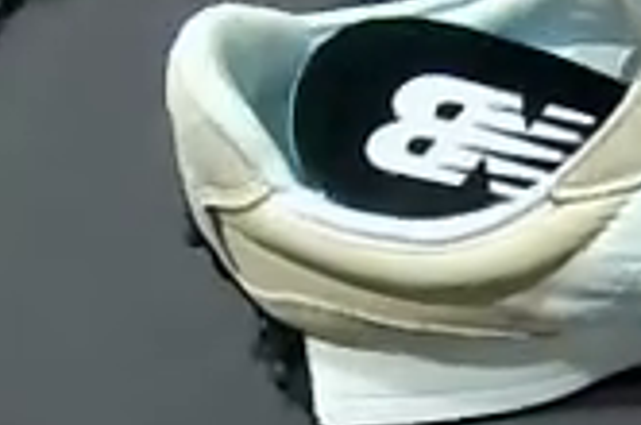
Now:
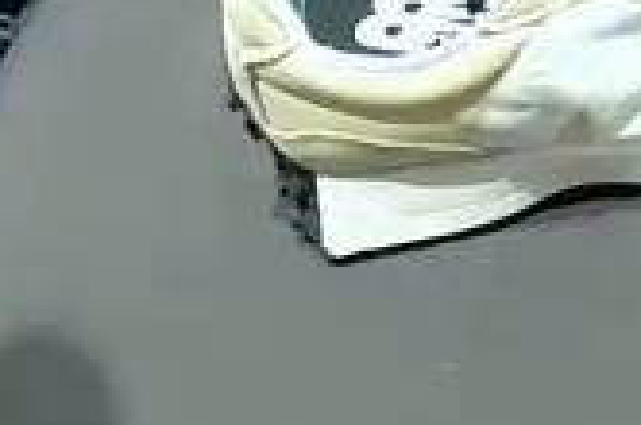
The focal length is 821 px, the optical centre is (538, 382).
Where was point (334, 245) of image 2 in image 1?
[327, 417]
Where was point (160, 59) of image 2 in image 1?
[131, 112]
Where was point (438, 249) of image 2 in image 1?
out of view
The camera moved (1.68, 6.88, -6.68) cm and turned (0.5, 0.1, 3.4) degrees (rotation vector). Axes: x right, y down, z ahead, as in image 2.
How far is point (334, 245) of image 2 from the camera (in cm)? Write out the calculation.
In image 1: (327, 417)
Lens distortion: too large to triangulate
Depth by eye ~ 30.4 cm
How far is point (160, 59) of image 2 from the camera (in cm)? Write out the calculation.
In image 1: (131, 112)
Lens distortion: too large to triangulate
Depth by eye ~ 38.7 cm
